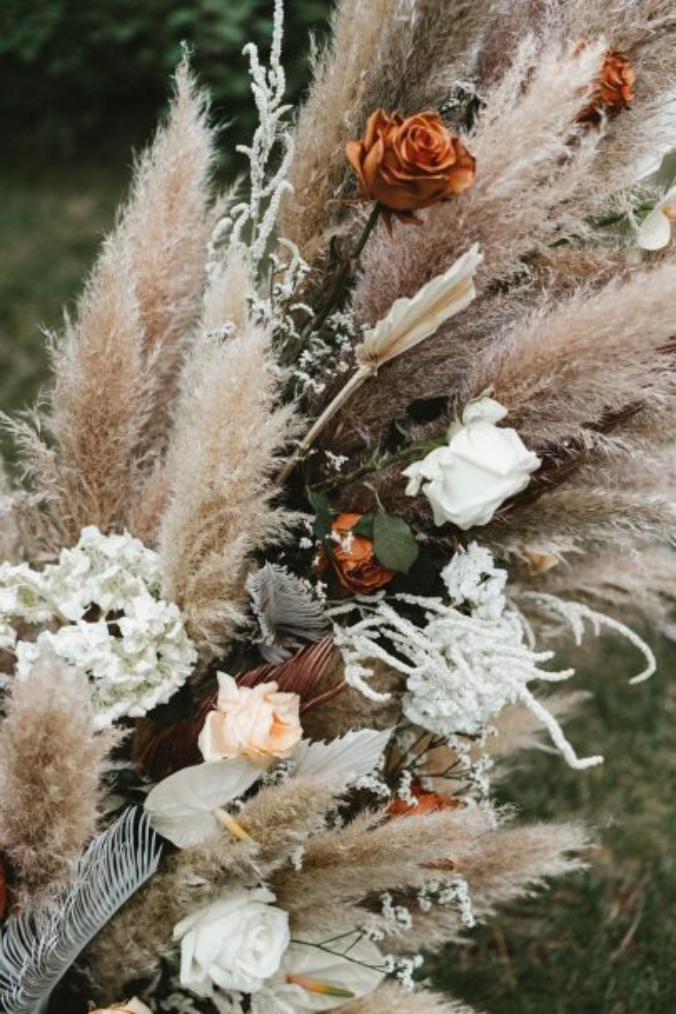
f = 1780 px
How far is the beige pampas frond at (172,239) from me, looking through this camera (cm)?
105.2
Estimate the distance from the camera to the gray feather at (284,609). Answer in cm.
99.5
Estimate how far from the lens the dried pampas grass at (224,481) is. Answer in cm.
92.9
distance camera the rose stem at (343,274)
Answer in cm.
99.6
